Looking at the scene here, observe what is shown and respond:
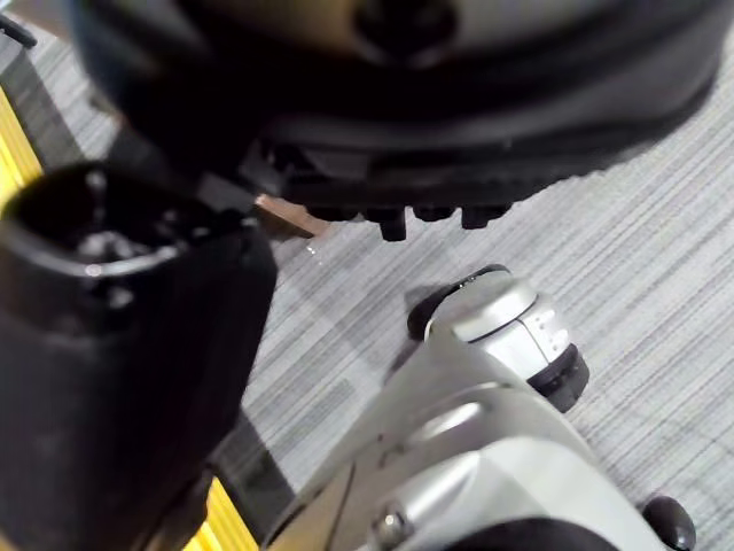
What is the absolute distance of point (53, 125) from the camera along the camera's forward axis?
854 millimetres

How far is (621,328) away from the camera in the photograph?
0.55 meters

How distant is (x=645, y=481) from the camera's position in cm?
52.8

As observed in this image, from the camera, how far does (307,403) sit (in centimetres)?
66.5

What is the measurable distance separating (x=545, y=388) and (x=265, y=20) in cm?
26.0

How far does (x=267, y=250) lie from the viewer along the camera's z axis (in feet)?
0.20

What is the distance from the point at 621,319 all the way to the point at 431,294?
302 mm

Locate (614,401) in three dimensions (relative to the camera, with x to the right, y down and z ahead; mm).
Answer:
(381, 185, 547)

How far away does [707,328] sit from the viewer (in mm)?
526

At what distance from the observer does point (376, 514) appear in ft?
0.31

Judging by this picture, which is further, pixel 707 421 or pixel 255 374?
pixel 255 374

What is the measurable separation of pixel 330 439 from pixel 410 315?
27.4 cm

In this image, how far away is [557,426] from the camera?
0.359 ft

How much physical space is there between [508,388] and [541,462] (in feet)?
0.14

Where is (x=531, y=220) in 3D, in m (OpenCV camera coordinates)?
(0.275, -0.108, 0.598)

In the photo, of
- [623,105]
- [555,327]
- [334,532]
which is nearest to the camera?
[623,105]

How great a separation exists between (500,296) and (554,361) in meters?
0.06

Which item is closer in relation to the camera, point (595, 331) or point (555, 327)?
point (555, 327)

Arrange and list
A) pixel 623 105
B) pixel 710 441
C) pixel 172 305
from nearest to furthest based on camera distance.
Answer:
pixel 172 305, pixel 623 105, pixel 710 441

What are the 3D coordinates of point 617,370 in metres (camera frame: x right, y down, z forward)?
(0.389, 0.137, 0.550)

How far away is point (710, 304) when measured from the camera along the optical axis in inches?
20.76

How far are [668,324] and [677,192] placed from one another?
212 millimetres

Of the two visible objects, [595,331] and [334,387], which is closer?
[595,331]
